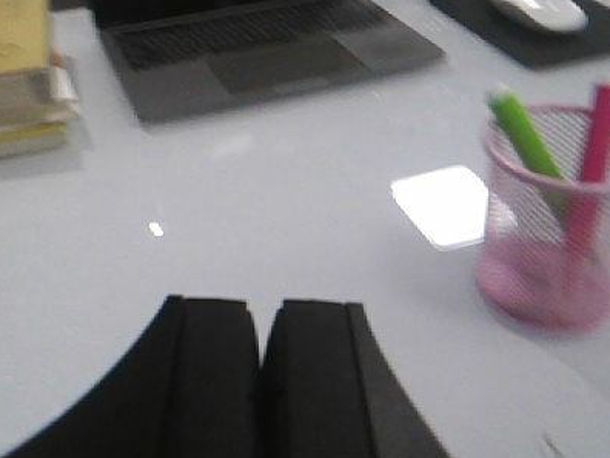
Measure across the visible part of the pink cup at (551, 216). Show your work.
Real size ≈ 12.8 cm
Edge pixels: (519, 321), (584, 109)
Size in the image = √((584 − 519)² + (321 − 109)²) = 222 px
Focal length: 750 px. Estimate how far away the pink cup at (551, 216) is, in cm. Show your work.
Distance from the camera = focal length × real size ÷ size in the image = 750 × 12.8 ÷ 222 = 43.2 cm
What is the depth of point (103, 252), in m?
0.507
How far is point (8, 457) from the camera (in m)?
0.075
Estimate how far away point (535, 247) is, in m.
0.407
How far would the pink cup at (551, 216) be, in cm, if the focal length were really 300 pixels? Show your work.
Distance from the camera = focal length × real size ÷ size in the image = 300 × 12.8 ÷ 222 = 17.3 cm
